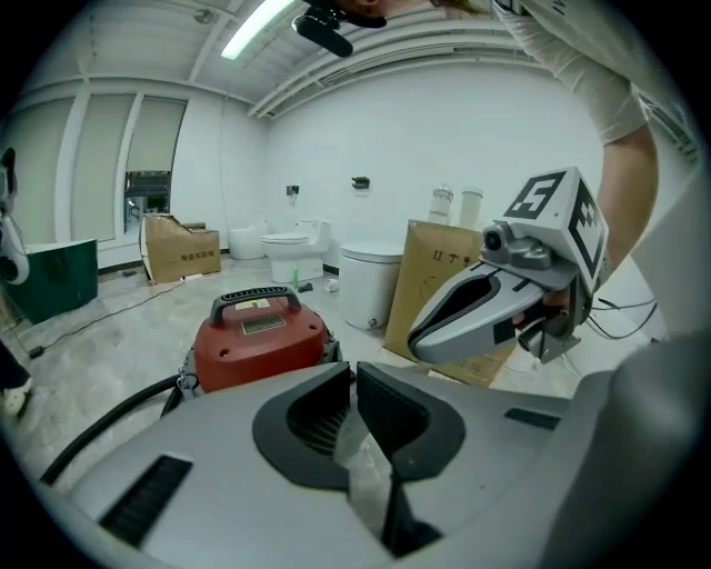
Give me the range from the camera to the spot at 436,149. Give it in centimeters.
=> About 118.0 cm.
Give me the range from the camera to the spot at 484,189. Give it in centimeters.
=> About 106.6 cm.
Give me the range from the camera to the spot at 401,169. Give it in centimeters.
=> About 139.2 cm.
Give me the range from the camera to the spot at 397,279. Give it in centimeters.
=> About 90.3 cm.
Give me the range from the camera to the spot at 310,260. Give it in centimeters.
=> About 175.2 cm.
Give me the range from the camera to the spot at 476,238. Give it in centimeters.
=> About 52.4 cm.
